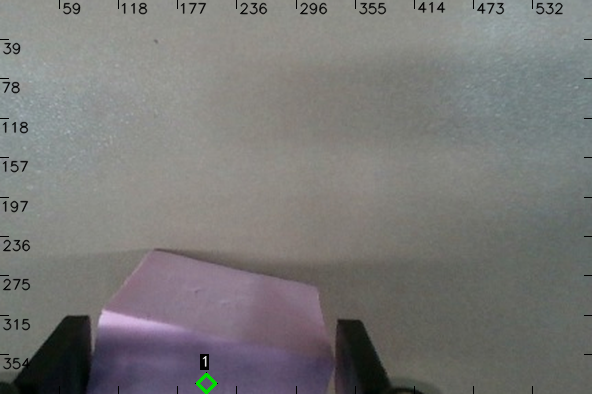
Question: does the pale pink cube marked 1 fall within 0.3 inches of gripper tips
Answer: No

